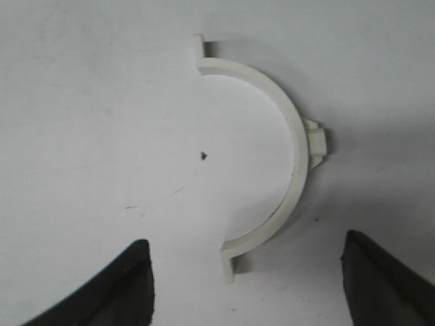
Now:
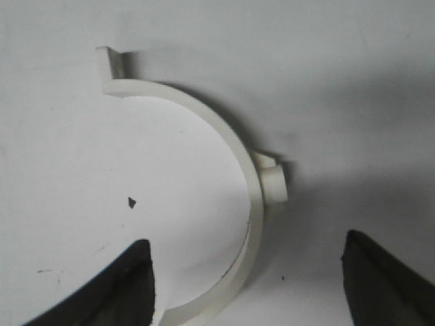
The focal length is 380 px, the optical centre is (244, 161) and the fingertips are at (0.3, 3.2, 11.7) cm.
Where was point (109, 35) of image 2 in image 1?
[198, 27]
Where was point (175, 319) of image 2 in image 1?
[233, 244]
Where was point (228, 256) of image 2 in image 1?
[275, 200]
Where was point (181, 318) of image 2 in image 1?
[239, 243]
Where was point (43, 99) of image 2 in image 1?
[143, 74]
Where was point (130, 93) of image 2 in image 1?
[215, 69]
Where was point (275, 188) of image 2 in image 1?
[318, 144]
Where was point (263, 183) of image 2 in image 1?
[309, 139]
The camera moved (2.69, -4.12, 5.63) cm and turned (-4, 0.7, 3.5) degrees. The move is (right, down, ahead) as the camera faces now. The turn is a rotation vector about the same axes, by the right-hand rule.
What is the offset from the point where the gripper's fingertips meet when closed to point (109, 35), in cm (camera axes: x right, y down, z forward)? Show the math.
In image 1: (198, 27)
Lens distortion: small
With the camera's turn undone = (198, 27) rotated by (4, -0.7, -3.5) degrees = (183, -1)
Shift in x = 183 - 109 = 74 px
Pixels from centre = 183 - 244 = -61 px
Depth = (focal length * move right - pixels from centre * move ahead) / shift = (380 * 2.69 - (-61) * 5.63) / 74 = (1022.2 - (-343.43)) / 74 = 1365.63 / 74 = 18.5 cm
Right of the camera = (x - centre x) * depth / focal length = (109 - 244) * 18.5 / 380 = -6.6 cm
Down from the camera = (y - centre y) * depth / focal length = (35 - 161) * 18.5 / 380 = -6.1 cm
From the fingertips = (right, down, depth) - fingertips = (-6.6, -6.1, 18.5) - (0.3, 3.2, 11.7) = (-6.9, -9.3, 6.8) cm
Would the fingertips close on that exact spot? no
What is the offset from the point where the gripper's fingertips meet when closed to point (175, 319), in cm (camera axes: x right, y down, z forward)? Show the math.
In image 1: (233, 244)
Lens distortion: small
With the camera's turn undone = (233, 244) rotated by (4, -0.7, -3.5) degrees = (233, 217)
Shift in y = 217 - 319 = -102 px
Pixels from centre = 217 - 161 = 56 px
Depth = (focal length * move down - pixels from centre * move ahead) / shift = (380 * (-4.12) - 56 * 5.63) / (-102) = (-1565.6 - 315.28) / (-102) = -1880.88 / (-102) = 18.4 cm
Right of the camera = (x - centre x) * depth / focal length = (175 - 244) * 18.4 / 380 = -3.3 cm
Down from the camera = (y - centre y) * depth / focal length = (319 - 161) * 18.4 / 380 = 7.7 cm
From the fingertips = (right, down, depth) - fingertips = (-3.3, 7.7, 18.4) - (0.3, 3.2, 11.7) = (-3.6, 4.5, 6.7) cm
Would the fingertips close on that exact spot? no
